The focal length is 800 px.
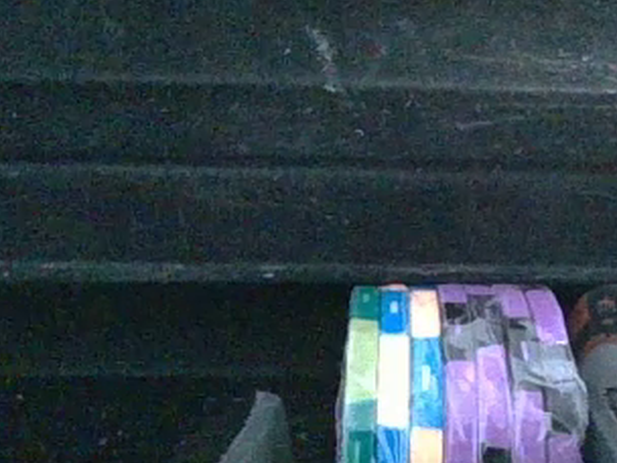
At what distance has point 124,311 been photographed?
4.59 inches

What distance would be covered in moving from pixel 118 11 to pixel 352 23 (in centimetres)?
3.4

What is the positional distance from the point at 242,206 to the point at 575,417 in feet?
0.186

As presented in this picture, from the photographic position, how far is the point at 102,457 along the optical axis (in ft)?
0.377

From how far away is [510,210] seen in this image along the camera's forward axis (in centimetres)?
11.5

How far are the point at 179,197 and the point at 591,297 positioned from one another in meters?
0.059

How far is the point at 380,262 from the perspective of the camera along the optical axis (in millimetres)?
115

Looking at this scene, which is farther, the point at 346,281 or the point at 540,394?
the point at 346,281

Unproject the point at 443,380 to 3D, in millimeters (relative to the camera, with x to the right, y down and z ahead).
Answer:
(14, 15, 83)

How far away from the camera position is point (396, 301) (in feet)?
0.302

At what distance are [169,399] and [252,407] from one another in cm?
2.9

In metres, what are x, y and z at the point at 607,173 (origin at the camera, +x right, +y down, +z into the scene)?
(0.045, -0.009, 0.115)

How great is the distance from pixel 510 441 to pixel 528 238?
4.2 cm

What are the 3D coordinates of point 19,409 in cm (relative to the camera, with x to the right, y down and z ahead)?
(-3.8, 2.4, 11.7)

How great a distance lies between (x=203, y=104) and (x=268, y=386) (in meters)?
0.042

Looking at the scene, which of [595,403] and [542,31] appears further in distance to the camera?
[542,31]

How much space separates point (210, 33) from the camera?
117 mm

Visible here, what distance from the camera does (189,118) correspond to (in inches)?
4.72

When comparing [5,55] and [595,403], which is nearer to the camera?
[595,403]

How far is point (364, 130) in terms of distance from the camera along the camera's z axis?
0.118m

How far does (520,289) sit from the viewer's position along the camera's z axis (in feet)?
0.310
